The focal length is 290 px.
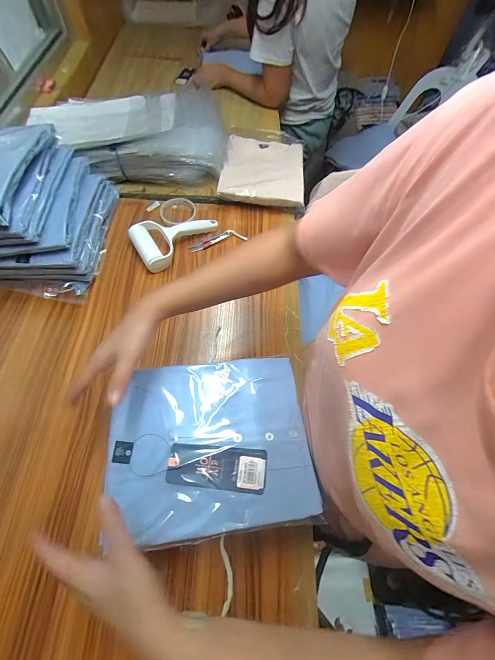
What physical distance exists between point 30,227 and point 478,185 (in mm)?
602

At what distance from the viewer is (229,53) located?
1110 millimetres

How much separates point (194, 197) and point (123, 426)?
582mm

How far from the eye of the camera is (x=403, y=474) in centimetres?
19.2

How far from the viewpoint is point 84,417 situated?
471 millimetres

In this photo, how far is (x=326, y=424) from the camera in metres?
0.328

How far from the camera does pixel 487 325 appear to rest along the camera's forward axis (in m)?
0.161

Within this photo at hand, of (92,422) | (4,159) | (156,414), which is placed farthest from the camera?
(4,159)

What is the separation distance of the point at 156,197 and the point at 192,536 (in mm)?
726

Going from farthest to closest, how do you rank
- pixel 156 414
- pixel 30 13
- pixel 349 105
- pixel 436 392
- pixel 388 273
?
pixel 349 105 > pixel 30 13 > pixel 156 414 > pixel 388 273 > pixel 436 392

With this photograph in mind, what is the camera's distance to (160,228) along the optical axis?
639 mm

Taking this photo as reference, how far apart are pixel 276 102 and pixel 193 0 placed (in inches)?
32.64

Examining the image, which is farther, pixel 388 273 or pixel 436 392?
pixel 388 273

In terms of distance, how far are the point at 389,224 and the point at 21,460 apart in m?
0.590

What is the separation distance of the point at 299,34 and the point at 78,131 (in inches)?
24.84

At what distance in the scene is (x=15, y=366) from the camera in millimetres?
512

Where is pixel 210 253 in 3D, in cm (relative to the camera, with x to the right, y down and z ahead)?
(-8.4, -17.3, 65.7)

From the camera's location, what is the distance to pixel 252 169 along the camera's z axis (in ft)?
2.447

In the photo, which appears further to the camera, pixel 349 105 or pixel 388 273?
pixel 349 105

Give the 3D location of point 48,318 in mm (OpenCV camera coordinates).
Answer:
(-375, -22, 550)

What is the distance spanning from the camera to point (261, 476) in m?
0.359

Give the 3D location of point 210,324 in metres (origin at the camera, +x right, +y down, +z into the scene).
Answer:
(-0.073, -0.011, 0.577)
